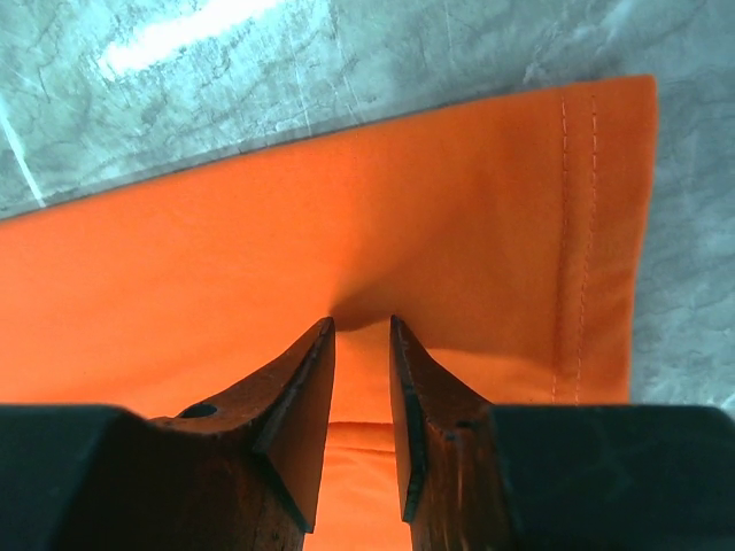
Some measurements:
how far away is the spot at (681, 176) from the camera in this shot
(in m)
I'd say 0.112m.
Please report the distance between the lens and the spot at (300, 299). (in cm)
About 15.0cm from the camera.
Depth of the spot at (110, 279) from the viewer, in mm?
The depth is 155mm.
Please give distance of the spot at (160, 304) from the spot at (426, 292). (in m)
Around 0.093m.
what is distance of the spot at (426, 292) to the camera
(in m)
The spot at (426, 292) sits about 0.141m away.
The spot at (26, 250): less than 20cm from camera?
Yes
